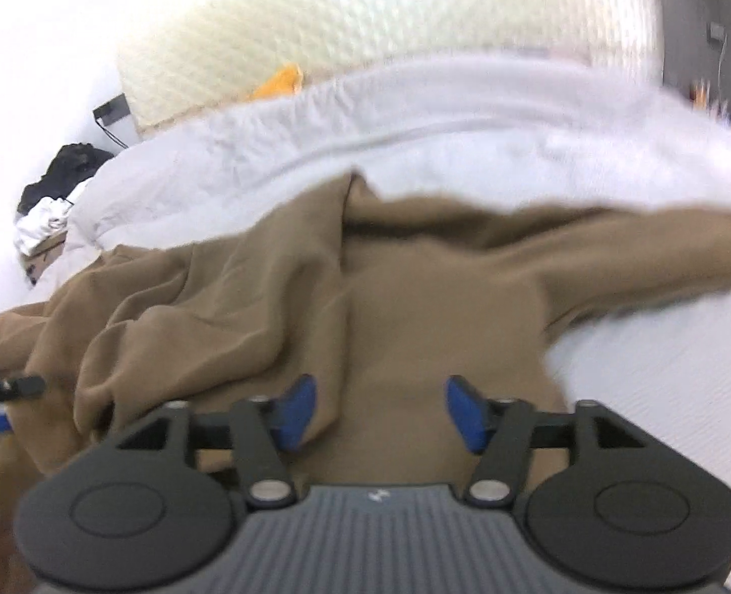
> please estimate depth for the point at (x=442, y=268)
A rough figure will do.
Approximately 29 cm
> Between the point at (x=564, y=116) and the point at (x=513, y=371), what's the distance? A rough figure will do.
Approximately 66 cm
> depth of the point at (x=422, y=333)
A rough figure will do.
Approximately 26 cm
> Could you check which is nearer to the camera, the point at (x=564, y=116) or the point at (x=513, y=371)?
The point at (x=513, y=371)
